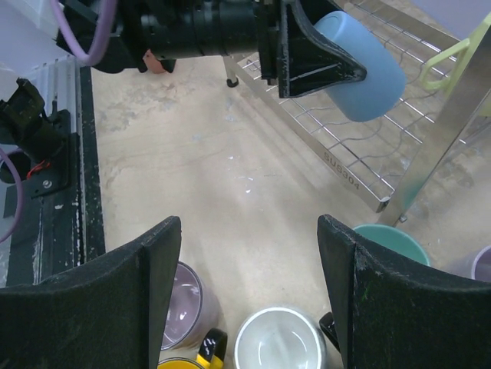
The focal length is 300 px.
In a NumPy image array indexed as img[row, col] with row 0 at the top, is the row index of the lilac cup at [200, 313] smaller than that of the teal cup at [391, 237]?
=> no
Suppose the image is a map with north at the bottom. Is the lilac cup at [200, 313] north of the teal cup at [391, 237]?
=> yes
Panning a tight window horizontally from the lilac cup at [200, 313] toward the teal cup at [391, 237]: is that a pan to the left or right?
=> right
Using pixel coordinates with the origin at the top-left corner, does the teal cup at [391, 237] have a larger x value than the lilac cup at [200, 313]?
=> yes
